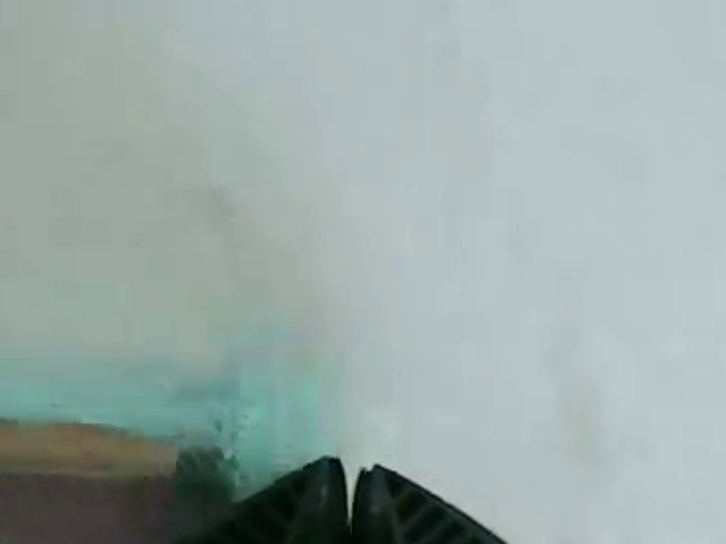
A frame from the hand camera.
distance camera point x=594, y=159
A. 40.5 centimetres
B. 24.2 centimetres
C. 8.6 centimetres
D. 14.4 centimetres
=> D
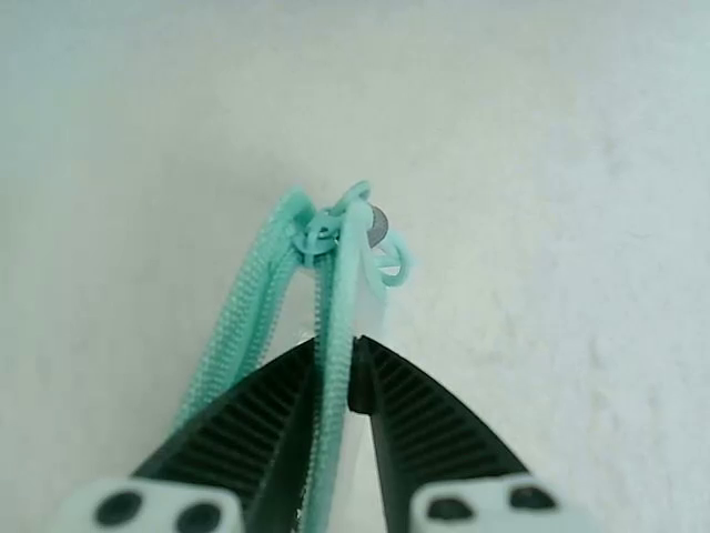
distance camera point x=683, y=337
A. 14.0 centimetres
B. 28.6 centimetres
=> B
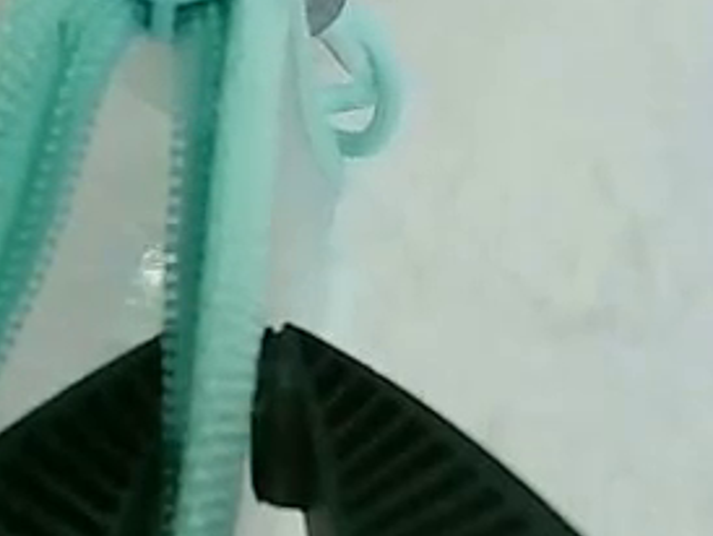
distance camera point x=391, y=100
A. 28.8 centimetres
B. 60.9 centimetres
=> A
